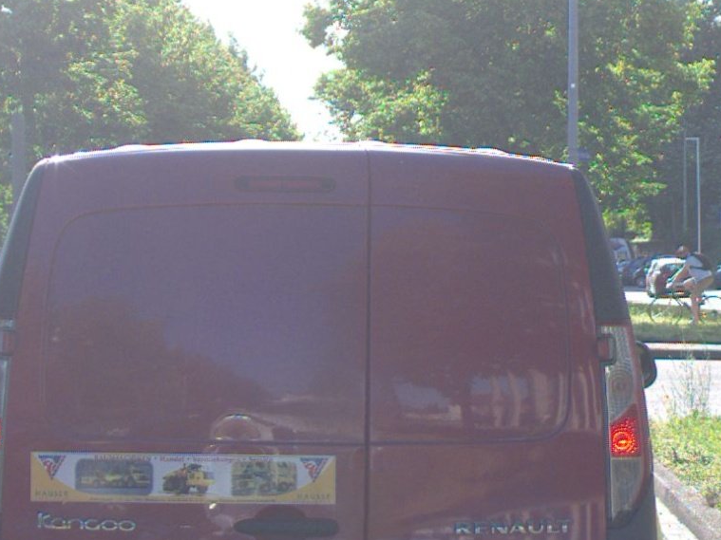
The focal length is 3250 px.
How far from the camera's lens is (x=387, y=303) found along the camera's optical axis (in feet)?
24.7

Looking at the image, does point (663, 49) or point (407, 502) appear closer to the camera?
point (407, 502)

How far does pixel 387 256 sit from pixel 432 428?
407 mm

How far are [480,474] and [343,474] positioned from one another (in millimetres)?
315

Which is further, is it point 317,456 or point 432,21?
point 432,21

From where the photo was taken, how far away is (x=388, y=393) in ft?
24.5

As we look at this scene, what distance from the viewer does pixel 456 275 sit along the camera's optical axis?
24.6 feet

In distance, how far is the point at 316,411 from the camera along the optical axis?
7473 millimetres

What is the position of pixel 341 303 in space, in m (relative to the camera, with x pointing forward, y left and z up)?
(7.50, 0.04, -0.08)

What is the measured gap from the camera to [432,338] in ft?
24.6

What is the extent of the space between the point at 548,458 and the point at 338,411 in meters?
0.51

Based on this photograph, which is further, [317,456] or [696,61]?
[696,61]

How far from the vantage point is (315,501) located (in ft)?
24.5

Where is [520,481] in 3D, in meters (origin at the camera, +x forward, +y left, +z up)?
(7.50, -0.37, -0.49)

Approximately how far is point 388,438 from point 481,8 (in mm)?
60006

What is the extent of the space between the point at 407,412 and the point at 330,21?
62.8 m

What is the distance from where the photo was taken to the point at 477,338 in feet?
24.6

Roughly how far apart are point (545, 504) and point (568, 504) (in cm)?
6

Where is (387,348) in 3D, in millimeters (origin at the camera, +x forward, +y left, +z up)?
(7494, -62, -180)

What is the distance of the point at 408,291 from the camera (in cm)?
753

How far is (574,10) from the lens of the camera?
2597 inches
